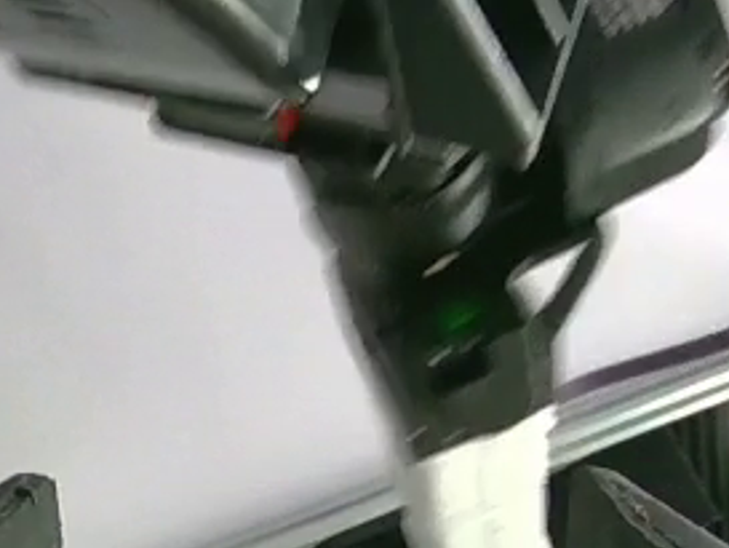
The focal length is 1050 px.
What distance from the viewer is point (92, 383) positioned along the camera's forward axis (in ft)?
2.464

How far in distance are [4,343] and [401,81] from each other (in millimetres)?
606

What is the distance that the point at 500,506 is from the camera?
1.432 ft

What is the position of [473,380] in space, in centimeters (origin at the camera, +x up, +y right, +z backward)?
(-3.3, 3.4, -32.5)

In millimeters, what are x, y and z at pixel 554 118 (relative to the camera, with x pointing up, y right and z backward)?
(41, 50, -285)

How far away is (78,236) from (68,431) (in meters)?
0.161

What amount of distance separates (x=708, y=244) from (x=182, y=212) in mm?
422

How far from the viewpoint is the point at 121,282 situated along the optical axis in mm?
721

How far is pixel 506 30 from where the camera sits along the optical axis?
0.185 m

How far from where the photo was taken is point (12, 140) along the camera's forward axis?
65.3 centimetres

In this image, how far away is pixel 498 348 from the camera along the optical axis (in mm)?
320

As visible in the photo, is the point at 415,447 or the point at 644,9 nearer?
the point at 644,9

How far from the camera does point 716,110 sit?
0.308 m

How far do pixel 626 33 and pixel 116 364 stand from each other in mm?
544

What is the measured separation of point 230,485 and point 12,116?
1.131 ft

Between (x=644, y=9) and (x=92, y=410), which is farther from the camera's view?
(x=92, y=410)

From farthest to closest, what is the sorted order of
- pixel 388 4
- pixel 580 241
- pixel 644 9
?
pixel 580 241 > pixel 644 9 > pixel 388 4

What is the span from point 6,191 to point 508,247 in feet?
1.462

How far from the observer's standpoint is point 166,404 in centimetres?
77.8

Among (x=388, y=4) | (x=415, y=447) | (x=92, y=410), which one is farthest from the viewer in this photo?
(x=92, y=410)

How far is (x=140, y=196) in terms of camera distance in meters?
0.695

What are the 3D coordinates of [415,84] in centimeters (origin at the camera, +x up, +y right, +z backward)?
(3.0, 0.8, -17.1)
